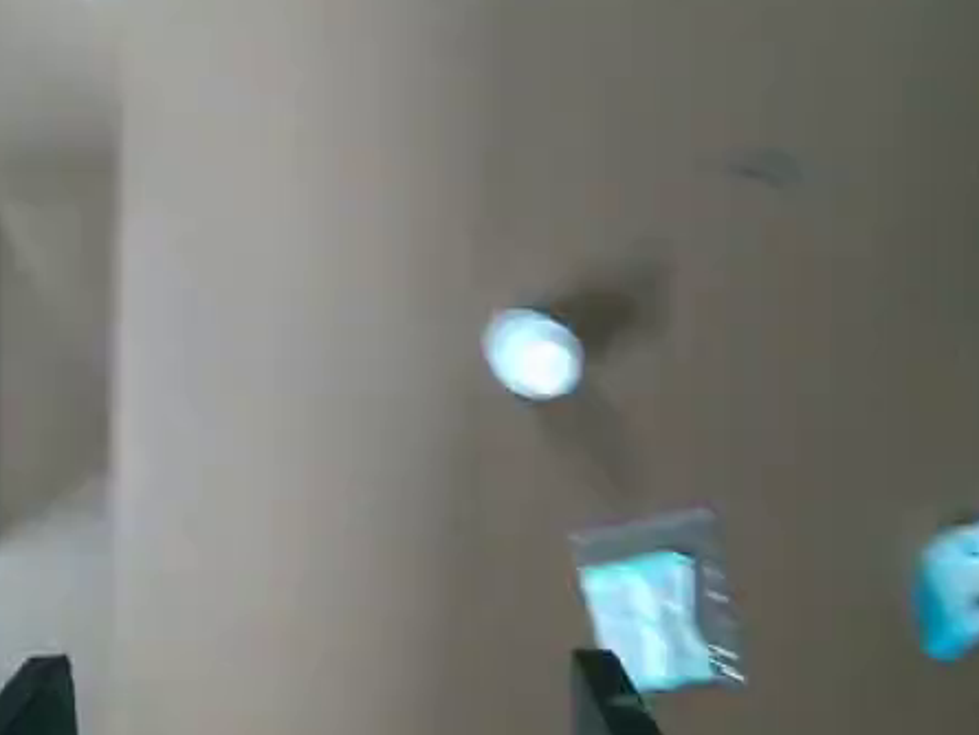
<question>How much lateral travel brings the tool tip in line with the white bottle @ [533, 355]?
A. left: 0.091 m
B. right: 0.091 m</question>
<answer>B</answer>
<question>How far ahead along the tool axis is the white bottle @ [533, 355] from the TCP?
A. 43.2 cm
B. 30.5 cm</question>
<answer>B</answer>
